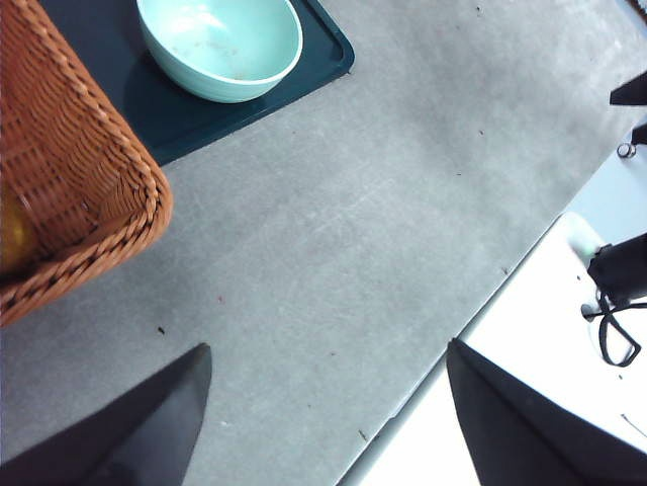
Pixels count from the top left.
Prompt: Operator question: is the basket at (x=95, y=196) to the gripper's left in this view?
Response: yes

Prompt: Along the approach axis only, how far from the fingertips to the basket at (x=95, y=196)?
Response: Still 6.9 in.

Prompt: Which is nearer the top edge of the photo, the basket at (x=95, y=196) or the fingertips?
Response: The basket at (x=95, y=196) is nearer the top of the photo than the fingertips.

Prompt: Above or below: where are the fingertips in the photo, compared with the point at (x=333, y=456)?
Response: The fingertips appear above the point at (x=333, y=456) in the photo.

